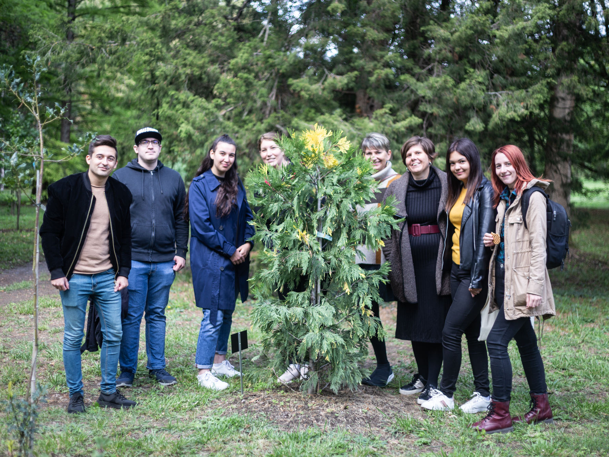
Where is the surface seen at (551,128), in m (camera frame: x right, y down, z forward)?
(4.52, -1.83, 9.52)

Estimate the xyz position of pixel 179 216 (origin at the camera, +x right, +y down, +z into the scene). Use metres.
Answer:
(-1.12, -0.10, 4.77)

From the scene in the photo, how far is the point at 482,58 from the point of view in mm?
8318

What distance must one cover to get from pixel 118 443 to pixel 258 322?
128 cm

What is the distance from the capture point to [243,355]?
5675 mm

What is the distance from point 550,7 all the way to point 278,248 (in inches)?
266

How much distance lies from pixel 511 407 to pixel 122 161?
341 inches

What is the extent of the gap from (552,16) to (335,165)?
607 centimetres

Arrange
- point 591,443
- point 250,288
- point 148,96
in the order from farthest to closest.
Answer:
1. point 148,96
2. point 250,288
3. point 591,443

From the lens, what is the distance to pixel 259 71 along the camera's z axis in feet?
28.4

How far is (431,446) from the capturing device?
11.4 ft

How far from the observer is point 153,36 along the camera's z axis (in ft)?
30.1

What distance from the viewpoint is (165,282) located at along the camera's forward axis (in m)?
4.64

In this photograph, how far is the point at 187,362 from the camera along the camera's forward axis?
5.44 meters

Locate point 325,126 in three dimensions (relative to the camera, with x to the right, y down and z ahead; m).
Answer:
(0.31, -1.51, 7.76)

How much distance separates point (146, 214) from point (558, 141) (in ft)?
26.3

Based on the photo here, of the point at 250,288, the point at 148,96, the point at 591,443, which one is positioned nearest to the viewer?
the point at 591,443

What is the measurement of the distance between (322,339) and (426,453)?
3.55 ft

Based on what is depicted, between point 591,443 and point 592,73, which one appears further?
point 592,73

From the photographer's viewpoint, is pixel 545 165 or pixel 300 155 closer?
pixel 300 155

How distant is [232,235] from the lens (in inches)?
184

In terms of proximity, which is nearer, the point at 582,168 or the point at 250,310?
the point at 250,310

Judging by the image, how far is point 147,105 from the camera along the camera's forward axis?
31.8 ft
